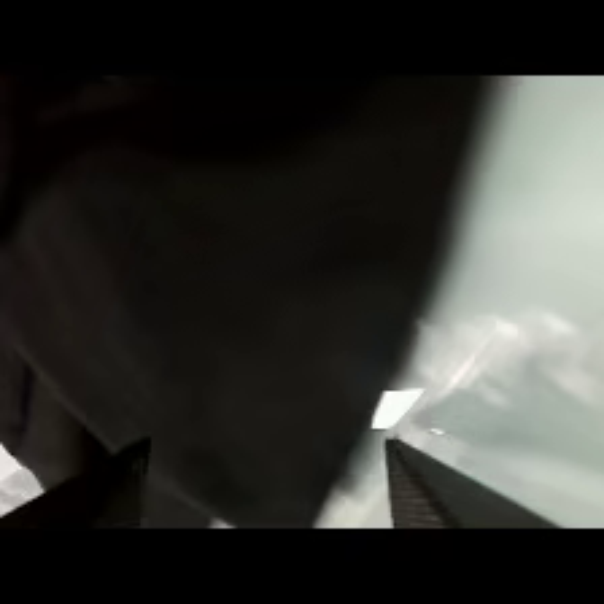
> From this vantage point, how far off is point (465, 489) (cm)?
Approx. 15.2 centimeters
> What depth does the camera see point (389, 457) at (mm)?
Approx. 189 millimeters
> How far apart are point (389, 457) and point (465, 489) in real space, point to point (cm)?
Approx. 3.8 centimeters
